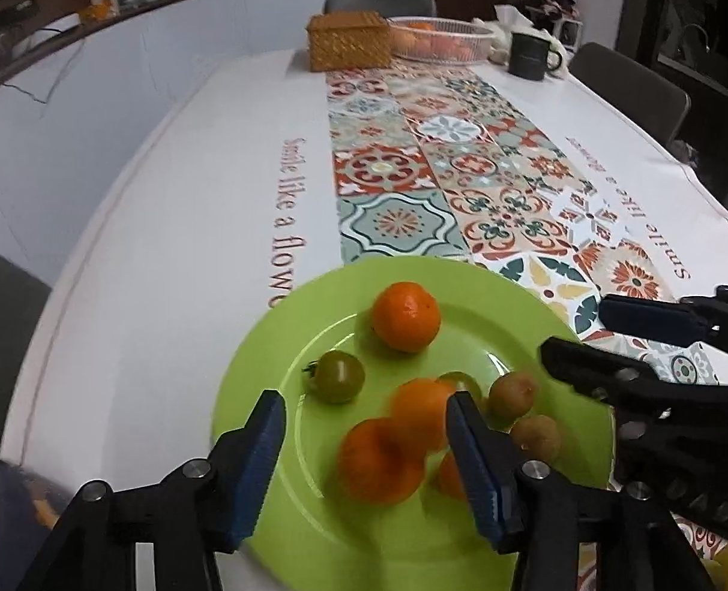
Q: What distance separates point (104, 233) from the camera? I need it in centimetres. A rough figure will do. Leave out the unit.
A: 32
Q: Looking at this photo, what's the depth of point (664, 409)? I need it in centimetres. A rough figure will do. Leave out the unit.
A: 8
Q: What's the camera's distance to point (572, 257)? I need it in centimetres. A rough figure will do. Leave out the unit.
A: 28
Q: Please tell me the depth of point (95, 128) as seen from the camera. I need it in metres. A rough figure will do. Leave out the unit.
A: 0.86
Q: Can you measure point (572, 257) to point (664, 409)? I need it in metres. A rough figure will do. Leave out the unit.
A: 0.23
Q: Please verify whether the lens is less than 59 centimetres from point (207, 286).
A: Yes
